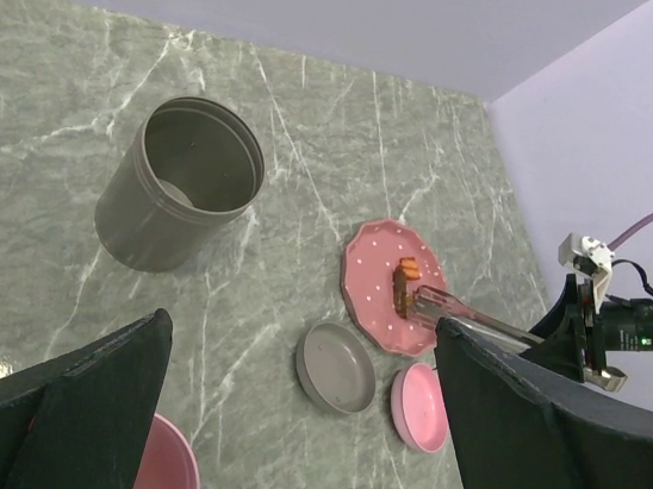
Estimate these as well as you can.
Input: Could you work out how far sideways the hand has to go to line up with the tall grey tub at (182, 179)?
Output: 142 mm left
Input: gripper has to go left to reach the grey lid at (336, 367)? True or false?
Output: false
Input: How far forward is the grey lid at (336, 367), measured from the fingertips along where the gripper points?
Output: 192 mm
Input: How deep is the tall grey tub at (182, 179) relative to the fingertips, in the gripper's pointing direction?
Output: 302 mm
